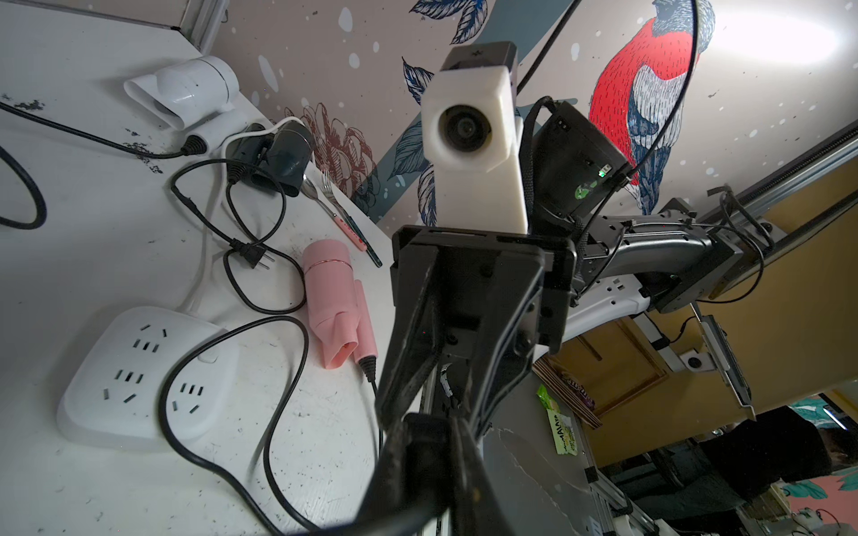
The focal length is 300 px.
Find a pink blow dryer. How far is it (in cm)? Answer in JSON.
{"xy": [338, 309], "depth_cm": 37.5}
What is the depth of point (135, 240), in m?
0.31
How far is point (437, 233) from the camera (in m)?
0.17
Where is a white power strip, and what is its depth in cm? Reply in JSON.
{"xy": [105, 414], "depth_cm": 20.8}
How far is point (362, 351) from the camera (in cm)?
41.3
